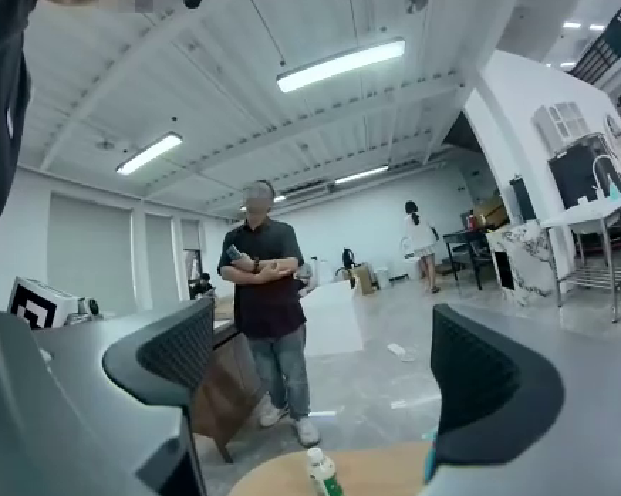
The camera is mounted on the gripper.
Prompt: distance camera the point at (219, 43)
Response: 1.18 metres

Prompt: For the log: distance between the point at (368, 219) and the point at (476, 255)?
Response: 2.49 metres

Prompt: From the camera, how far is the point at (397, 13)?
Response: 1.07 metres

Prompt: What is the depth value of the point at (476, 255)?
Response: 2.96 metres

